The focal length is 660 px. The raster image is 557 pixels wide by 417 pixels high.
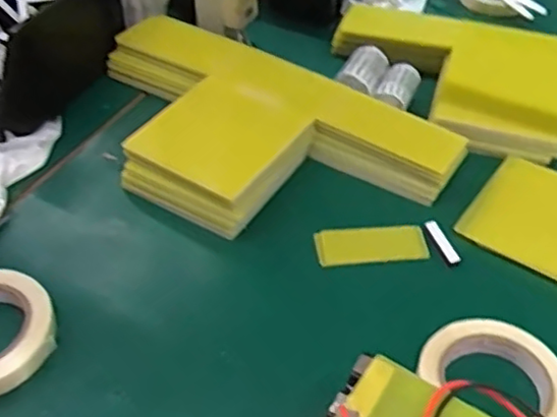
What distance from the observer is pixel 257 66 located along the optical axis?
746 millimetres

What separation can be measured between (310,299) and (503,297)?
0.170m

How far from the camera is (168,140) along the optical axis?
68.9 cm

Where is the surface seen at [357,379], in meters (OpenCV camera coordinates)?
(0.053, 0.114, 0.433)

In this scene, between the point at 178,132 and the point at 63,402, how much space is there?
12.23 inches

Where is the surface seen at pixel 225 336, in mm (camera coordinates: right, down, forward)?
(-44, 108, 553)

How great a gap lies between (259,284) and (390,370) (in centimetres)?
18.3

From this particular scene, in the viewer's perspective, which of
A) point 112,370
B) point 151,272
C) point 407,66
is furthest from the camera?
point 407,66

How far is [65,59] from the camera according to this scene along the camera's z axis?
0.778 metres

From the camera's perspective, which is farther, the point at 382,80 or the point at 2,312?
the point at 382,80

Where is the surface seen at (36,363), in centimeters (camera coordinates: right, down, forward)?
(-18.4, 11.8, 50.3)

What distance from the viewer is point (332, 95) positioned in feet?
2.402

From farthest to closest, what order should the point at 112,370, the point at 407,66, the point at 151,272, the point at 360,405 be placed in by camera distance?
the point at 407,66
the point at 151,272
the point at 112,370
the point at 360,405

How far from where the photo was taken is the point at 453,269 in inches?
23.52

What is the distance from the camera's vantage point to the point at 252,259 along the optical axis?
608 millimetres

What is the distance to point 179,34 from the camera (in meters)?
0.771

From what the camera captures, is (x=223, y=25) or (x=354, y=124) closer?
(x=354, y=124)

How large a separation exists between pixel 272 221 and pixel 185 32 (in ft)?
0.905

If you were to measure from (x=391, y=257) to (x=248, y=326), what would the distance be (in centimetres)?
15.0

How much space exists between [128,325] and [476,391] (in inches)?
11.38

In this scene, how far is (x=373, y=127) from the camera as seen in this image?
71.6 cm

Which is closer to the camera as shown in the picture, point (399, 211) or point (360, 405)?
point (360, 405)

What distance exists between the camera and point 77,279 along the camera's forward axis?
58.1cm
